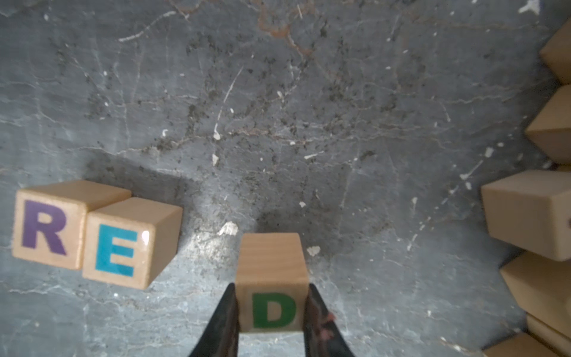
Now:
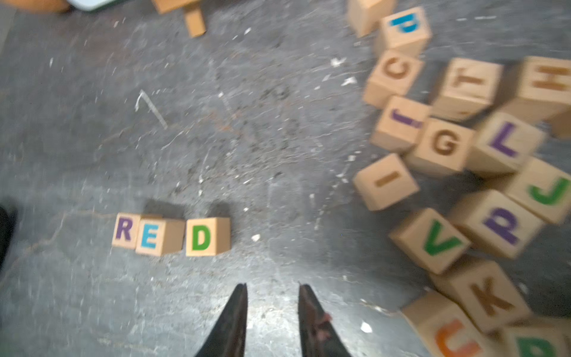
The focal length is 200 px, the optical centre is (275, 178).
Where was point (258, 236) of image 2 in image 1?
[317, 248]
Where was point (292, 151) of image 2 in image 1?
[400, 119]
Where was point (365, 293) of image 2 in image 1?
[448, 331]
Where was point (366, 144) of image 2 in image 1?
[516, 135]
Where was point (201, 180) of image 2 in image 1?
[217, 136]
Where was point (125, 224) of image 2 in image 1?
[45, 218]
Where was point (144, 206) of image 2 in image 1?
[84, 166]
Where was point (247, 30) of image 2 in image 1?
out of view
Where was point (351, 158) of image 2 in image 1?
[489, 152]
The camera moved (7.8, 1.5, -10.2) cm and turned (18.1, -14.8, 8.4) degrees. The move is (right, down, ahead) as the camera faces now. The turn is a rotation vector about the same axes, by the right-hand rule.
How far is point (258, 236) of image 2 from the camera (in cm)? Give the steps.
In image 1: (317, 248)
Lens distortion: small
With the camera's turn undone = (317, 248) rotated by (-18.1, 14.8, -8.4) degrees = (410, 331)
Disparity in x = 410 − 258 = 152 px
Pixels from centre = 410 − 275 = 135 px
Depth = (focal length × move right − pixels from centre × move ahead) / disparity = (200 × 7.8 − 135 × (-10.2)) / 152 = (1560 − (-1377)) / 152 = 2937 / 152 = 19.3 cm
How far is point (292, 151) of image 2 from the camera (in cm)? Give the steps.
In image 1: (400, 119)
Lens distortion: small
With the camera's turn undone = (400, 119) rotated by (-18.1, 14.8, -8.4) degrees = (468, 154)
Disparity in x = 468 − 292 = 176 px
Pixels from centre = 468 − 275 = 193 px
Depth = (focal length × move right − pixels from centre × move ahead) / disparity = (200 × 7.8 − 193 × (-10.2)) / 176 = (1560 − (-1968.6)) / 176 = 3528.6 / 176 = 20.0 cm
